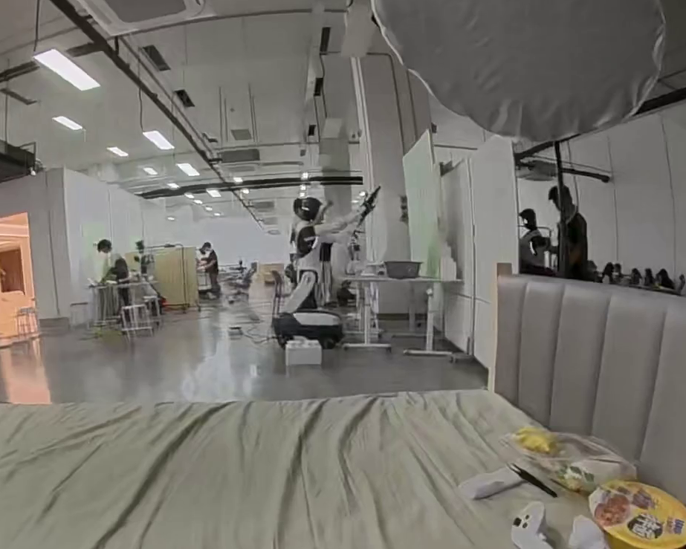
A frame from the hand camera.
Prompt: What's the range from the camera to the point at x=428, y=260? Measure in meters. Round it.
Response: 4.20

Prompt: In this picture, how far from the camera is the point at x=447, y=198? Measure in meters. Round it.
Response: 4.31

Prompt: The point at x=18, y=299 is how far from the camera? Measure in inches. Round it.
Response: 235

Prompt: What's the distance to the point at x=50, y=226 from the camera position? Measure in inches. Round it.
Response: 236

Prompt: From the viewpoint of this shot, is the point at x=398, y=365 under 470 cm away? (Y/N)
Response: Y

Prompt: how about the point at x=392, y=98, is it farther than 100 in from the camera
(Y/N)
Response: Y

